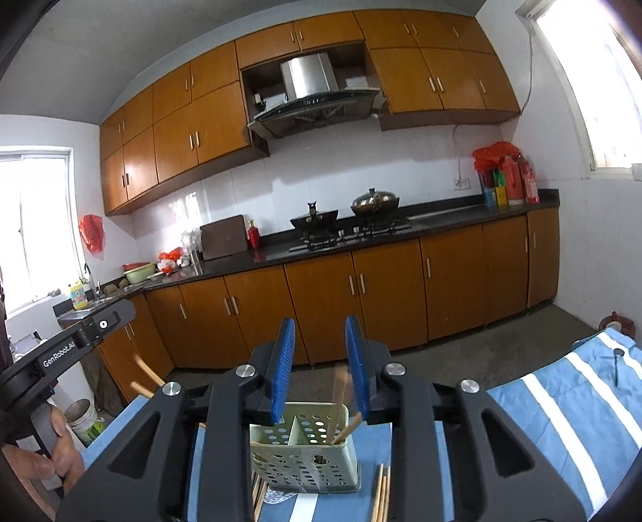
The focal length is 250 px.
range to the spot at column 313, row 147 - 6 ft
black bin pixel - no black bin in this image
